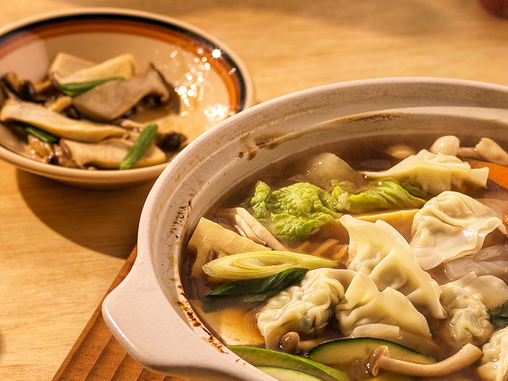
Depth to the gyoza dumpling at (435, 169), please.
68 centimeters.
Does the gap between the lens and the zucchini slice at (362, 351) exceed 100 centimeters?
No.
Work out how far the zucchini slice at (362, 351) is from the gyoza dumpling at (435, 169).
14 centimeters.
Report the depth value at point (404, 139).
71 centimeters.
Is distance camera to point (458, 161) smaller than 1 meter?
Yes.
